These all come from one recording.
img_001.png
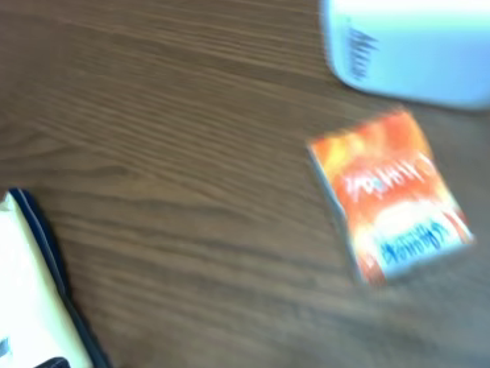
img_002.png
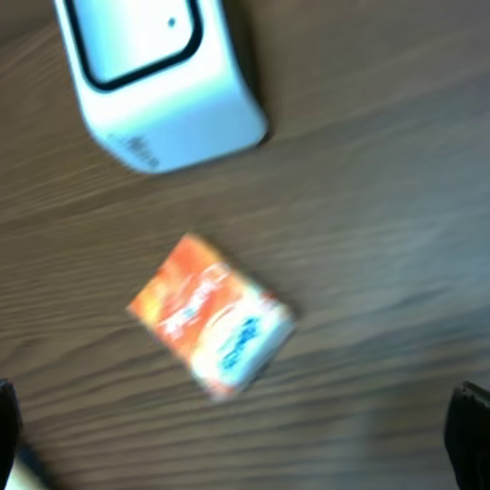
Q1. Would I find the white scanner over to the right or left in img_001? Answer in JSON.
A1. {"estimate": "right"}

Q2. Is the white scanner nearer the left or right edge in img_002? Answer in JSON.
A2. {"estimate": "left"}

